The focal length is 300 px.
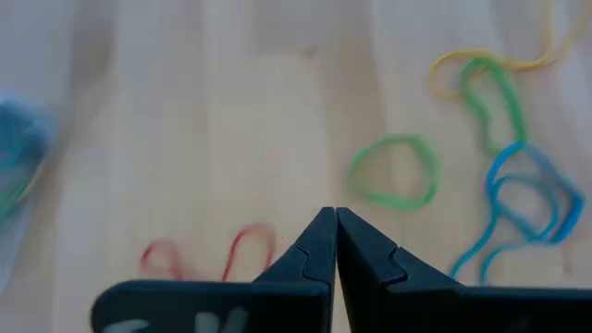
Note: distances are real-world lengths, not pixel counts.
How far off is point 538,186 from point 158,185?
0.278 metres

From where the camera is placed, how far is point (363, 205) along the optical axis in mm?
214

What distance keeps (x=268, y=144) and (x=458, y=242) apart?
0.497ft

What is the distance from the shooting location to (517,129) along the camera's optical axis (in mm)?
206

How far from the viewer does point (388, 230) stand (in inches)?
8.19

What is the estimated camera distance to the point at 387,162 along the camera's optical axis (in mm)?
217

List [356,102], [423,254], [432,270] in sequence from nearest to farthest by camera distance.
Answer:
[432,270], [423,254], [356,102]

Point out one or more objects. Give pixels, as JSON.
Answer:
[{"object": "blue band", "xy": [518, 208]}, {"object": "red band", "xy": [229, 256]}]

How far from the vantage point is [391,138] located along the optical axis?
0.220 meters

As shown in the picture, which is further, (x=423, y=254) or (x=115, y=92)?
(x=115, y=92)

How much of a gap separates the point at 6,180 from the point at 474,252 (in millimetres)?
358

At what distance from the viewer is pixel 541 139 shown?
0.666 ft

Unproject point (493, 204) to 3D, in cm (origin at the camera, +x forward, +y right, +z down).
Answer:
(20.0, 13.1, 2.3)

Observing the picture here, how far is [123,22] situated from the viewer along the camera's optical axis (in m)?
0.281

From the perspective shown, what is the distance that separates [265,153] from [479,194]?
0.156m

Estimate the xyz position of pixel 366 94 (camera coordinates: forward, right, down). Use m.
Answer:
(0.229, 0.052, -0.058)

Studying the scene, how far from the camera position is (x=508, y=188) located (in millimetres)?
200

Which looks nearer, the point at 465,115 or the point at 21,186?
the point at 465,115
